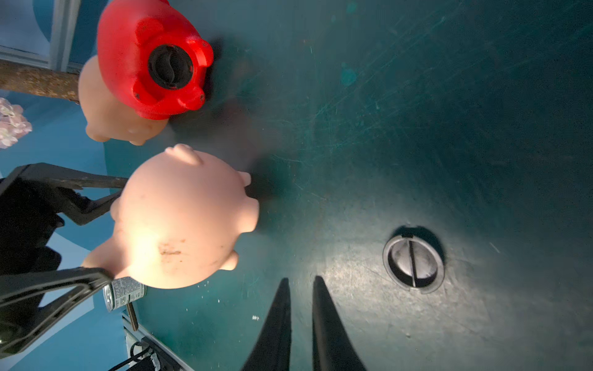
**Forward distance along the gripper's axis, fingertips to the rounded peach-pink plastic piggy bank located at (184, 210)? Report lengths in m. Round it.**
0.06 meters.

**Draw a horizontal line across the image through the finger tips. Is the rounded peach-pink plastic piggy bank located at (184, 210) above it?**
Yes.

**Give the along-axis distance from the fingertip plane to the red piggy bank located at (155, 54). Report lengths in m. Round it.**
0.18 meters.

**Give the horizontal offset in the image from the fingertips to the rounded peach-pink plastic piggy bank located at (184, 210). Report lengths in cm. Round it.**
8 centimeters left.

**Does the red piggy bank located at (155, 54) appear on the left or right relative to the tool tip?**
Left.

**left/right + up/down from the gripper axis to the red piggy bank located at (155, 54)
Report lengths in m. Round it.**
0.15 meters left, 0.10 meters up.

